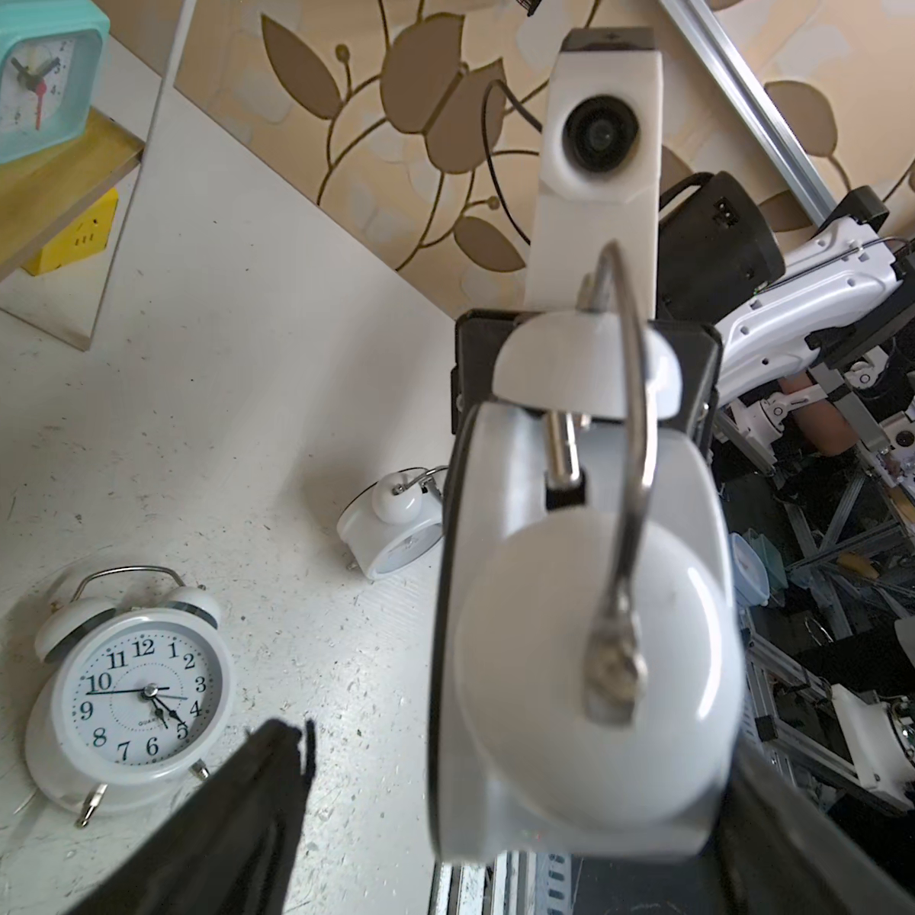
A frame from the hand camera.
[request] What's the depth to the teal clock? I need it in m. Format: JSON
[reply] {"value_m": 0.187}
[request] State the up/down offset of the teal clock from the gripper's pointing line in the gripper frame. I need it in m. Format: JSON Use signs: + is down.
[reply] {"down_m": -0.129}
[request] Looking at the gripper, is the teal clock off to its left or its right? Format: JSON
[reply] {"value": "left"}
